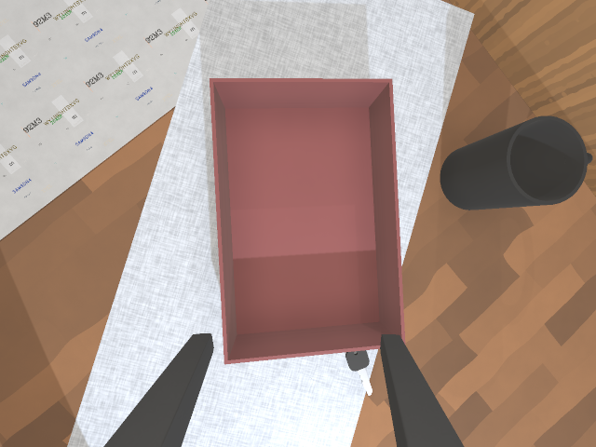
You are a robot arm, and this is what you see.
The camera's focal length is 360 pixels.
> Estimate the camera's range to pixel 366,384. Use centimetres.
Around 36.9 cm
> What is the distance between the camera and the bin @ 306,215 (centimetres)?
Around 36.6 cm
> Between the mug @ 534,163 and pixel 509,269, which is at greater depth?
Pixel 509,269
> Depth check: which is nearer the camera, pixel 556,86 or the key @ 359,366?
The key @ 359,366
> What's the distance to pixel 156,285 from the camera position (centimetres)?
Around 36.0 cm
